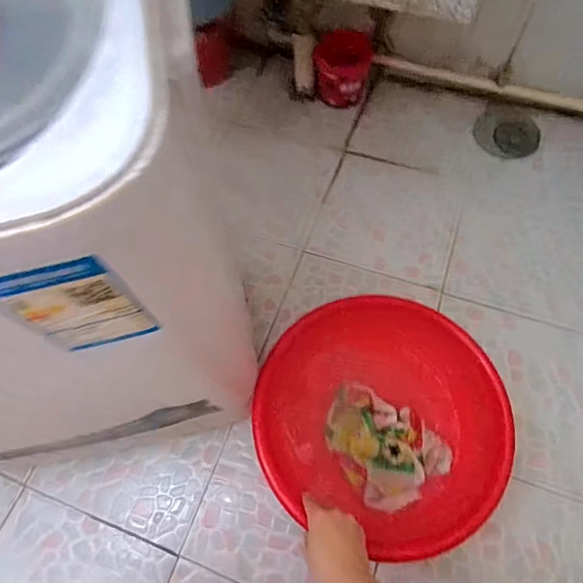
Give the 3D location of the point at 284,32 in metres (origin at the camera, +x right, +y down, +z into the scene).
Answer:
(-0.016, -0.609, 0.998)

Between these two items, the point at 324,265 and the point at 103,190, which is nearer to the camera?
the point at 103,190

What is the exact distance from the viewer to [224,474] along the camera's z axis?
0.72 metres

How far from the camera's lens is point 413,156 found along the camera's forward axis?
98.2 cm

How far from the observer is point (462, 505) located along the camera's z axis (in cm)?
58.5

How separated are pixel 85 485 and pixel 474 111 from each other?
1125 mm

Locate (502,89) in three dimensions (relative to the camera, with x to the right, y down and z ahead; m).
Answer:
(0.493, -0.473, 0.993)

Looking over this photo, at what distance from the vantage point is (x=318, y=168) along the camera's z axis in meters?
0.97

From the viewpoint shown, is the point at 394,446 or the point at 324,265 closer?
the point at 394,446

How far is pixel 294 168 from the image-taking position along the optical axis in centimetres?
96.0

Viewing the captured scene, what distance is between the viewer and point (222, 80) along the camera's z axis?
1.07m

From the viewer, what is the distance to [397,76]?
3.395 ft

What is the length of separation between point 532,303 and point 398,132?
494mm

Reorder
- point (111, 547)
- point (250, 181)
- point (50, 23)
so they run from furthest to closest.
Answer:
point (250, 181)
point (111, 547)
point (50, 23)

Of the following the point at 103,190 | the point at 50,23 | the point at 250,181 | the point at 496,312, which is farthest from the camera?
the point at 250,181

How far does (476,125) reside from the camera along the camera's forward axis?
100.2 centimetres

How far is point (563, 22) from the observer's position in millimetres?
871

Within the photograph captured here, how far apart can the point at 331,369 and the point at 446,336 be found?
0.20 meters

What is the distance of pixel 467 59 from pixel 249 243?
667 millimetres

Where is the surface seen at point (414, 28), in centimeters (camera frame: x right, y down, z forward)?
(28.3, -60.5, 97.6)

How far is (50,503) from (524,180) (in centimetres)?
112.6

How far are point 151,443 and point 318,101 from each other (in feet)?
2.83

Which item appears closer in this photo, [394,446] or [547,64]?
[394,446]
